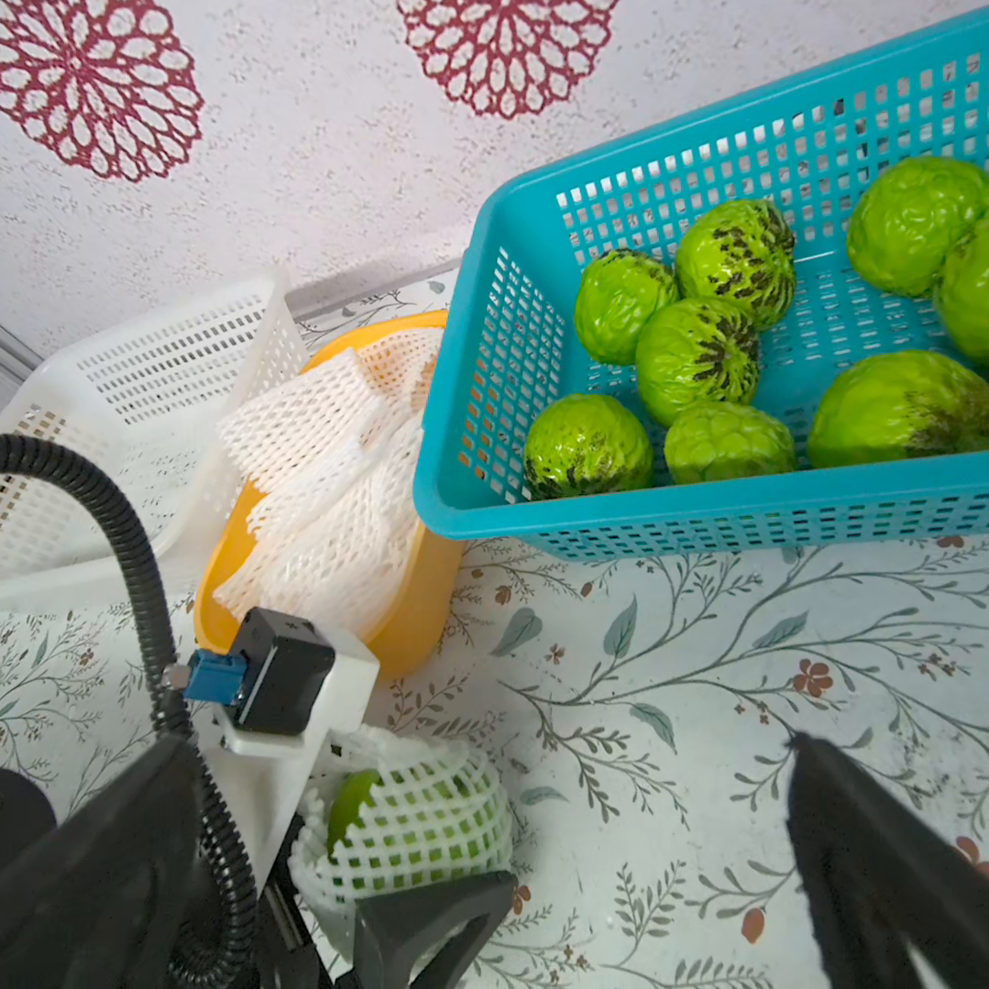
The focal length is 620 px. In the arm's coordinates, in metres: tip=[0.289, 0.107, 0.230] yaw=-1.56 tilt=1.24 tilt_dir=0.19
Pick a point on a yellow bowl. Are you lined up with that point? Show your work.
Yellow bowl: at (422, 596)
Spot straight below the gripper: (750, 932)
Error right in the picture ≈ -0.131 m
Error up in the picture ≈ 0.137 m
Picture right, in the arm's axes = (cos(yaw), sin(yaw)) = (cos(-1.56), sin(-1.56)) = (0.011, -1.000)
Picture up, in the arm's axes = (-sin(yaw), cos(yaw)) = (1.000, 0.011)
Move = error right * picture right + error up * picture up = -0.131 * (0.011, -1.000) + 0.137 * (1.000, 0.011) = (0.136, 0.133) m
New position = tip + move = (0.289, 0.107) + (0.136, 0.133) = (0.425, 0.240) m
Length of the move = sqrt(0.136^2 + 0.133^2) = 0.190 m
Lined up (within 0.02 m)? 0.190 >= 0.02, so no
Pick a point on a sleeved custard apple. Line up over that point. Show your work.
Sleeved custard apple: at (414, 817)
Spot straight below the gripper: (750, 932)
Error right in the picture ≈ -0.096 m
Error up in the picture ≈ 0.026 m
Picture right, in the arm's axes = (cos(yaw), sin(yaw)) = (cos(-1.56), sin(-1.56)) = (0.011, -1.000)
Picture up, in the arm's axes = (-sin(yaw), cos(yaw)) = (1.000, 0.011)
Move = error right * picture right + error up * picture up = -0.096 * (0.011, -1.000) + 0.026 * (1.000, 0.011) = (0.025, 0.096) m
New position = tip + move = (0.289, 0.107) + (0.025, 0.096) = (0.314, 0.203) m
Length of the move = sqrt(0.025^2 + 0.096^2) = 0.099 m
Lined up to begin with (within 0.02 m)? 0.099 >= 0.02, so no
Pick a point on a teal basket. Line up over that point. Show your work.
Teal basket: at (764, 507)
Spot straight below the gripper: (750, 932)
Error right in the picture ≈ 0.050 m
Error up in the picture ≈ 0.105 m
Picture right, in the arm's axes = (cos(yaw), sin(yaw)) = (cos(-1.56), sin(-1.56)) = (0.011, -1.000)
Picture up, in the arm's axes = (-sin(yaw), cos(yaw)) = (1.000, 0.011)
Move = error right * picture right + error up * picture up = 0.050 * (0.011, -1.000) + 0.105 * (1.000, 0.011) = (0.106, -0.049) m
New position = tip + move = (0.289, 0.107) + (0.106, -0.049) = (0.395, 0.058) m
Length of the move = sqrt(0.106^2 + (-0.049)^2) = 0.117 m
Lined up to begin with (within 0.02 m)? 0.117 >= 0.02, so no
